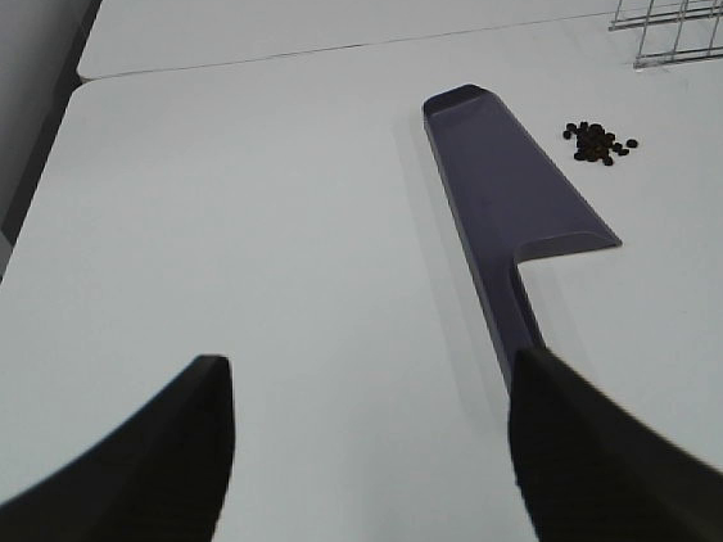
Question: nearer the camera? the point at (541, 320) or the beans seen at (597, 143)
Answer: the point at (541, 320)

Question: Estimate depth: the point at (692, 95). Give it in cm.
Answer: 59.0 cm

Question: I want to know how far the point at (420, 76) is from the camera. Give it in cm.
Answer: 64.6 cm

